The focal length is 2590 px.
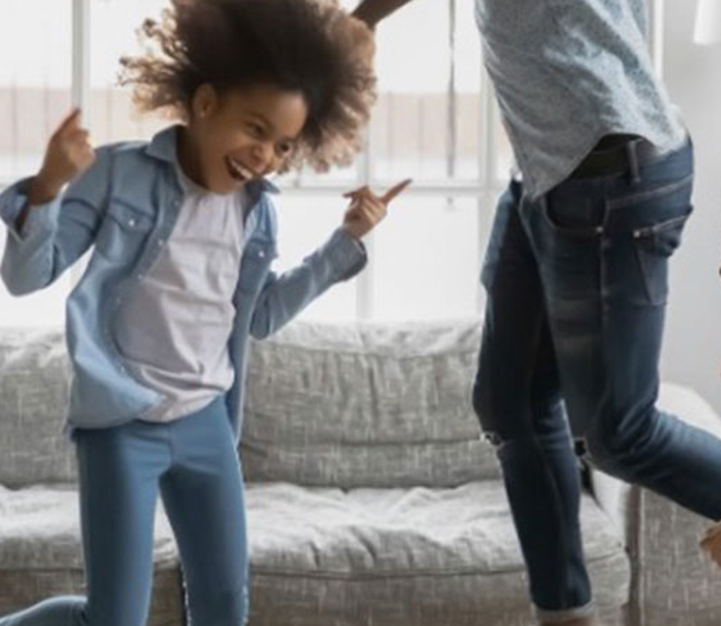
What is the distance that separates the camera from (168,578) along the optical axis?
426 centimetres

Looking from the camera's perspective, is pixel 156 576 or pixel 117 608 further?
pixel 156 576

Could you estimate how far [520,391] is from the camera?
3.68 m

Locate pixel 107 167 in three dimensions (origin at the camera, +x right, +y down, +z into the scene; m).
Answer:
(-0.32, -0.18, 3.24)

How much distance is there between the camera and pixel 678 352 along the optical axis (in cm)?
520

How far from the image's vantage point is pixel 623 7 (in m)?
3.48

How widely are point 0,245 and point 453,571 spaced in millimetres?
1373

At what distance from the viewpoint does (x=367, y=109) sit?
3288 mm

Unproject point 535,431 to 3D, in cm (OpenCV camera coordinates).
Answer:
(25, 17, 371)

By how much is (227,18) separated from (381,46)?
6.65 feet

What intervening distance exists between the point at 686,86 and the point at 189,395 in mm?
2126

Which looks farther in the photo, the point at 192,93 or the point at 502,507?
the point at 502,507

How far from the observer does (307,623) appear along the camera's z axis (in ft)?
14.1

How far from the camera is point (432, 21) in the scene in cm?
521

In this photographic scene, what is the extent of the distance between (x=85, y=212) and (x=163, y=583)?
1.18m

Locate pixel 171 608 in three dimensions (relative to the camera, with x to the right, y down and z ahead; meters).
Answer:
(-0.31, 0.49, 4.27)

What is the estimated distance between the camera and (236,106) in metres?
3.20

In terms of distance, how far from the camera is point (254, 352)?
4.89 m

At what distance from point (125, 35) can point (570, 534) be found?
1.82 meters

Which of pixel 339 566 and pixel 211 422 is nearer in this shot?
pixel 211 422

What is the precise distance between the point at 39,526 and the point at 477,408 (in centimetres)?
94
